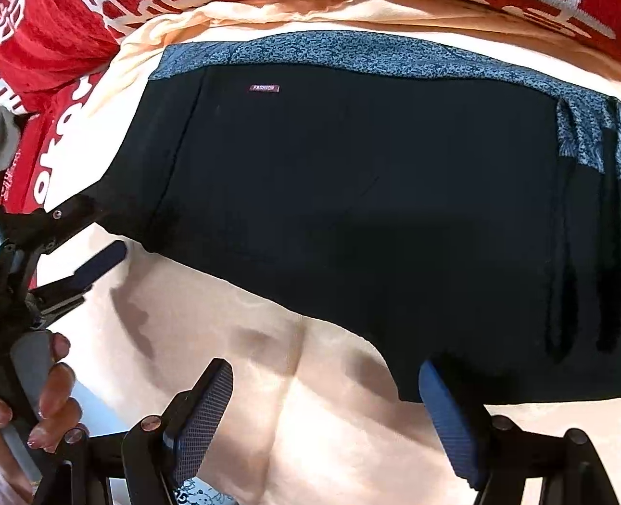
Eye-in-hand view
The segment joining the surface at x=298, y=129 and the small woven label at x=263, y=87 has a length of 6 centimeters.
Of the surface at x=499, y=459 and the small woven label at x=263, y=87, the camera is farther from the small woven label at x=263, y=87.
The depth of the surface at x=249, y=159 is 20 centimeters.
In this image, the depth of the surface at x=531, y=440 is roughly 5 centimeters.
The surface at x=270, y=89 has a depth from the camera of 20 centimeters.
